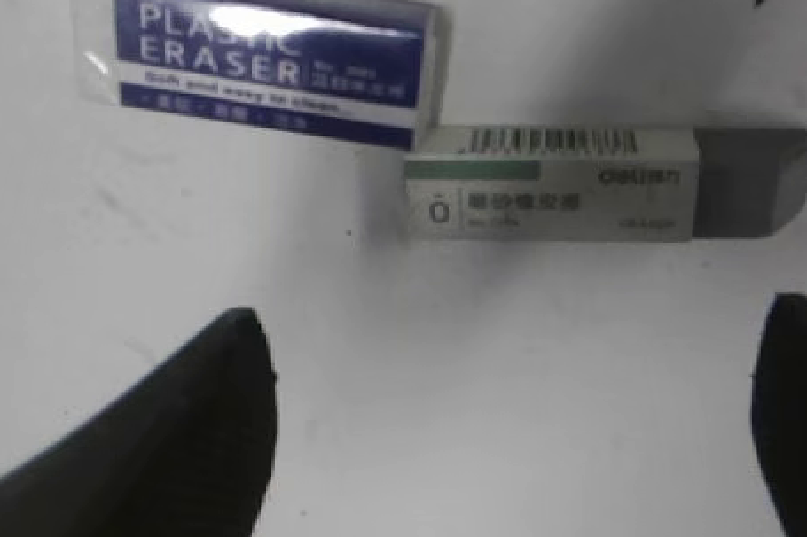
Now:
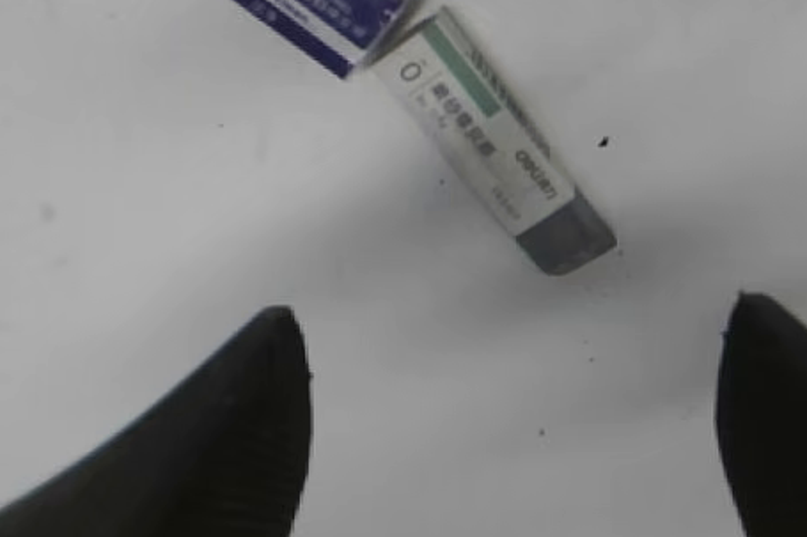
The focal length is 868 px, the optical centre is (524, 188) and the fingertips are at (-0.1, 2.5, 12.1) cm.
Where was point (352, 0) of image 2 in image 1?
[370, 62]
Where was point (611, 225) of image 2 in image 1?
[796, 124]
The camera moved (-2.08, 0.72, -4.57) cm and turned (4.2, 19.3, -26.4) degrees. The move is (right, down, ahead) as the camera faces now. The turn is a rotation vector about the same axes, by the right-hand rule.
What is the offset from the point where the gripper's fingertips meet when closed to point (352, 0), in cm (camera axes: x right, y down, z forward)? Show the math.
Match in image 1: (370, 62)
Lens distortion: small
With the camera's turn undone = (370, 62) rotated by (-4.2, -19.3, 26.4) degrees = (121, -18)
Parallax in x = 121 - 352 = -231 px
Pixels from centre = 121 - 524 = -403 px
Depth = (focal length * move right - pixels from centre * move ahead) / parallax = (868 * (-2.08) - (-403) * (-4.57)) / (-231) = (-1805.44 - 1841.71) / (-231) = -3647.15 / (-231) = 15.8 cm
Right of the camera = (x - centre x) * depth / focal length = (352 - 524) * 15.8 / 868 = -3.1 cm
Down from the camera = (y - centre y) * depth / focal length = (0 - 188) * 15.8 / 868 = -3.4 cm
From the fingertips = (right, down, depth) - fingertips = (-3.1, -3.4, 15.8) - (-0.1, 2.5, 12.1) = (-3.0, -5.9, 3.7) cm
Between the fingers? no
